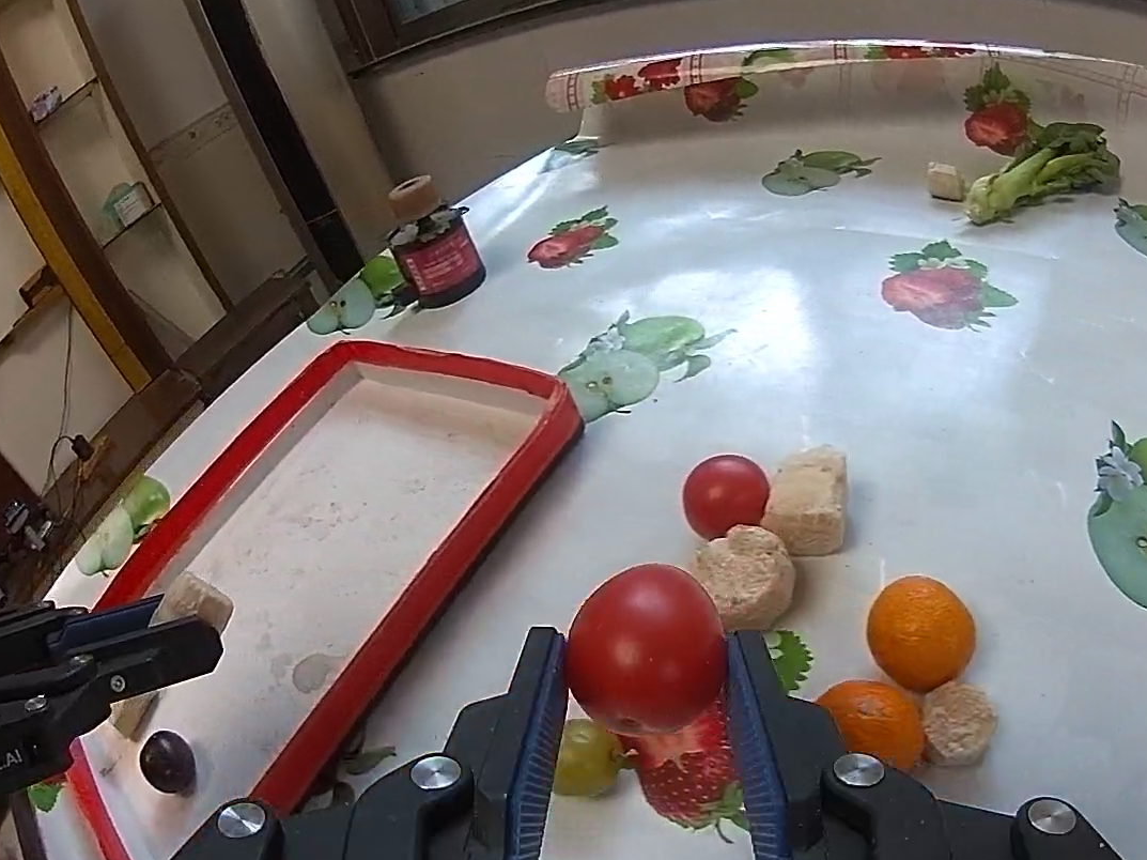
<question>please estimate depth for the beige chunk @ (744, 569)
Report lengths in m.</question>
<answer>0.208 m</answer>
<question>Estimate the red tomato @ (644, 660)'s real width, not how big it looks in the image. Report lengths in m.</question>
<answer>0.028 m</answer>
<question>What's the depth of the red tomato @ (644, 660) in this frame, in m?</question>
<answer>0.106 m</answer>
